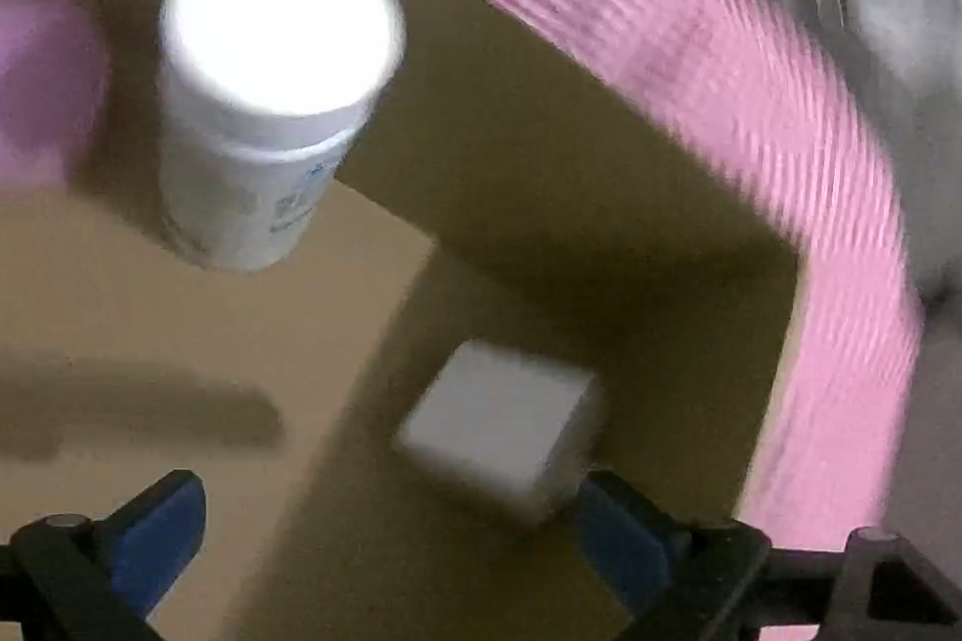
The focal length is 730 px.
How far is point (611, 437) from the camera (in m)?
0.222
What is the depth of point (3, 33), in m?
0.215
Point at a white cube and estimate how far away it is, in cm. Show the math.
Location: (502, 437)
Edges: (429, 386), (589, 463)
Size in the image = sqrt((589 - 429)**2 + (463 - 386)**2) = 178 px
True size ~ 5.5 cm
Distance from the camera = focal length * true size / size in the image = 730 * 5.5 / 178 = 22.6 cm
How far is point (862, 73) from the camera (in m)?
1.174
